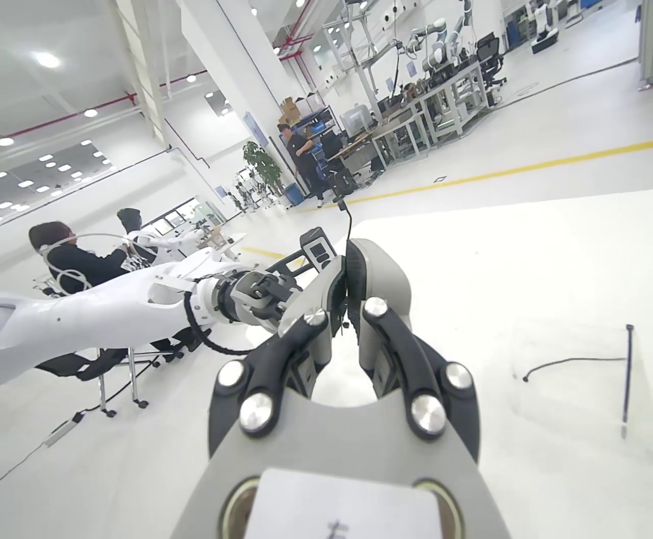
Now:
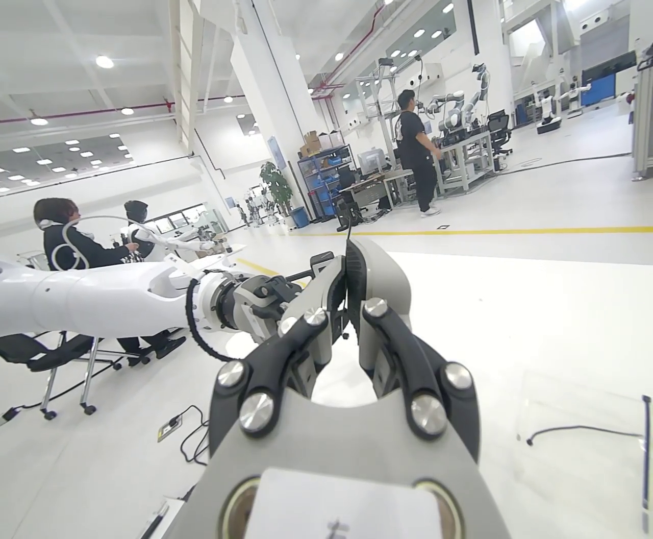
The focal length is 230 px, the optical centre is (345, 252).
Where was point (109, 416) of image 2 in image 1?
[161, 406]
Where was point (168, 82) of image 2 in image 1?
[123, 71]
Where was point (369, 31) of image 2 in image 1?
out of view
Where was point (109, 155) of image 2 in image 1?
[87, 164]
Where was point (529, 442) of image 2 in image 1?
[525, 379]
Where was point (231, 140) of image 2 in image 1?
[206, 124]
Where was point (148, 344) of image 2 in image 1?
[178, 341]
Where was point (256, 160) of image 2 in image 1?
[237, 141]
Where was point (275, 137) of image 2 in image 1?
[250, 112]
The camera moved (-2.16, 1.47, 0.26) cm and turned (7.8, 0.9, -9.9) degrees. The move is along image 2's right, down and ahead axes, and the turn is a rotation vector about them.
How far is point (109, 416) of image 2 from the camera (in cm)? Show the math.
In image 1: (161, 406)
Lens distortion: small
Corrected for the turn = (161, 406) rotated by (-7.8, -0.9, 9.9) degrees = (107, 419)
Parallax in y = 419 - 416 = 3 px, too small to triangulate
Depth by eye ≈ 160.7 cm
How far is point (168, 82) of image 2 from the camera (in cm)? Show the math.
In image 1: (123, 71)
Lens distortion: small
Corrected for the turn = (123, 71) rotated by (-7.8, -0.9, 9.9) degrees = (168, 84)
Parallax in y = 84 - 82 = 2 px, too small to triangulate
Depth by eye ≈ 545.9 cm
